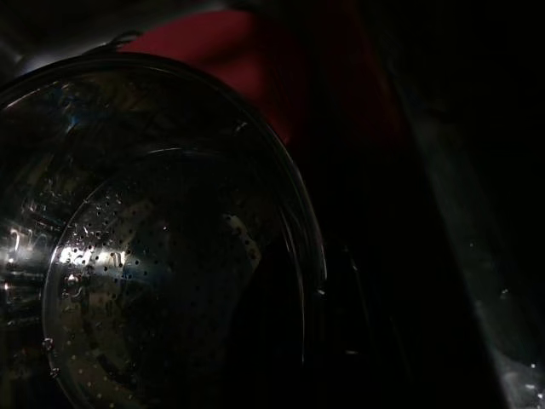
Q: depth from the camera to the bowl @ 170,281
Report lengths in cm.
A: 15cm, roughly.
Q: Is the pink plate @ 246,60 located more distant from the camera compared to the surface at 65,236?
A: yes
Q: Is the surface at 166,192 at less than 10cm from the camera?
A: no
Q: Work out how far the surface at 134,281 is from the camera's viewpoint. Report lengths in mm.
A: Approximately 158mm.
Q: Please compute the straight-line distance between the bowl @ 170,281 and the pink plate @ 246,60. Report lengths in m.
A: 0.20m
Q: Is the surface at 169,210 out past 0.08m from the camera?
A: yes
